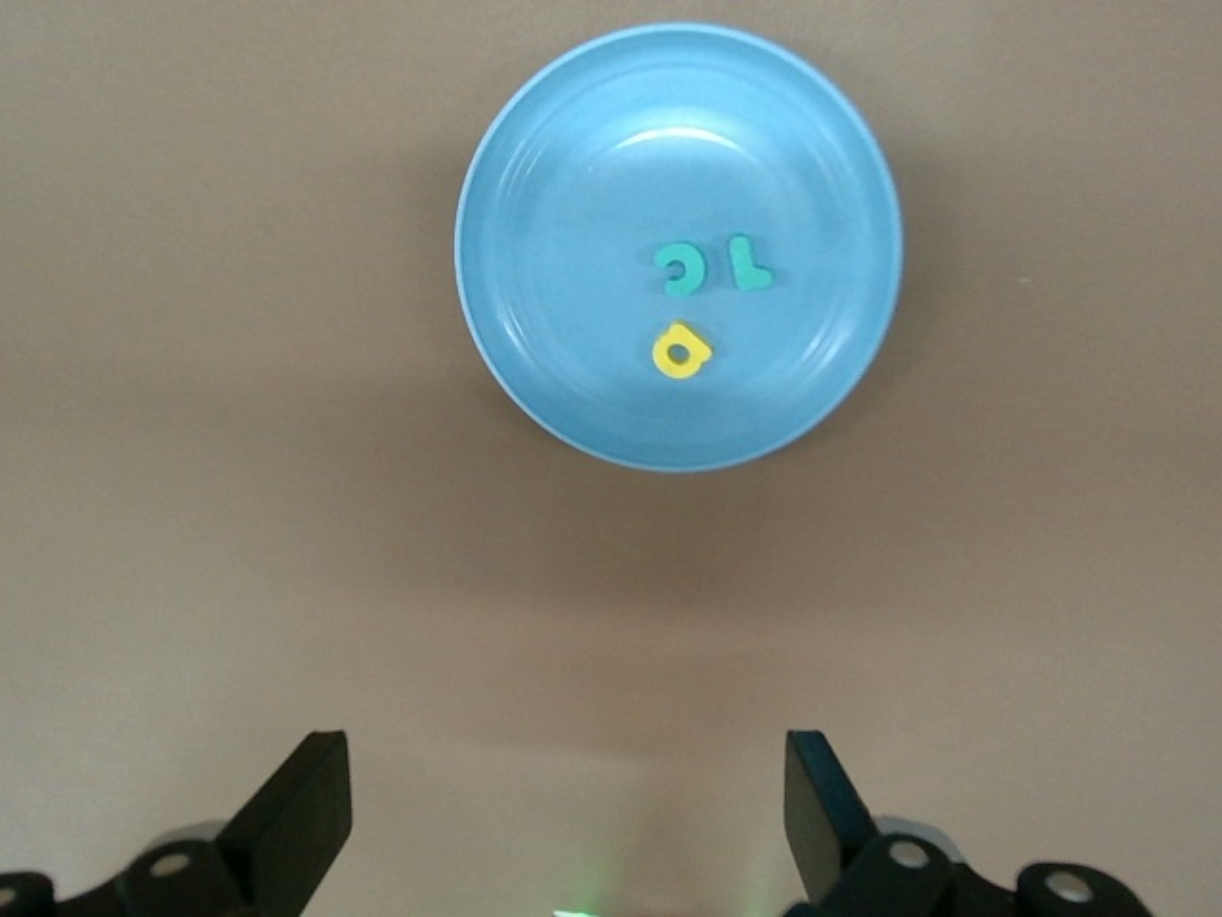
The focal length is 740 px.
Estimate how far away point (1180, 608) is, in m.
0.409
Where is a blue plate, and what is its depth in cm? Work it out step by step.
Position in the image: (676, 237)
Edge pixels: (457, 248), (900, 248)
Span in pixels = 900 - 457 = 443 px
Physical span ≈ 19.4 cm
Distance = focal length * physical span / span in pixels = 740 * 19.4 / 443 = 32.4 cm
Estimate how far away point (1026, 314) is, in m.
0.344
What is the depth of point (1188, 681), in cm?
43.1
